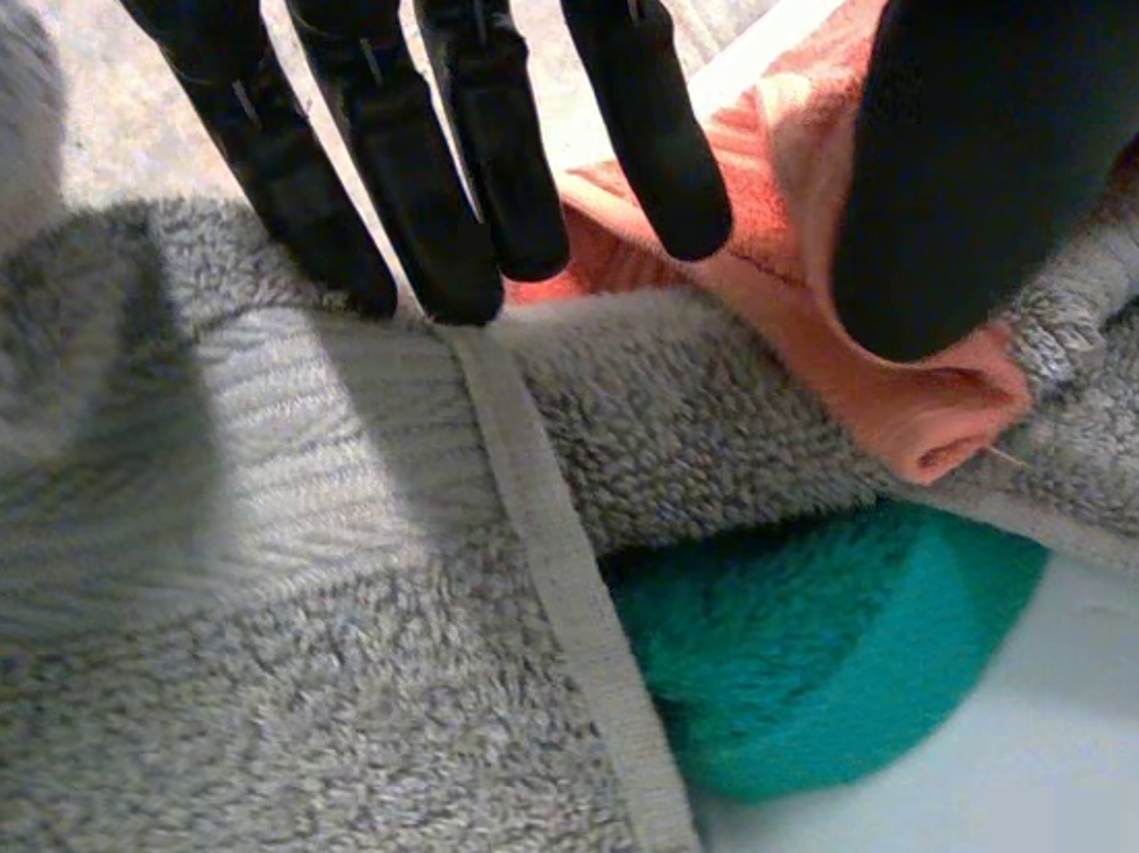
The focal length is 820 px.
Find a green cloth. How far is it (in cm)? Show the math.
Location: (821, 659)
Endpoints: (819, 518), (869, 772)
Apparent span = sqrt((869 - 819)^2 + (772 - 518)^2) = 259 px
Real span ≈ 3.5 cm
Depth = focal length * real span / apparent span = 820 * 3.5 / 259 = 11.1 cm
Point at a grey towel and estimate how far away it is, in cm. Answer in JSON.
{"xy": [241, 543], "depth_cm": 10.1}
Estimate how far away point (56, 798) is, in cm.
9.1
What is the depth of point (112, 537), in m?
0.098
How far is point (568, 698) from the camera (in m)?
0.102
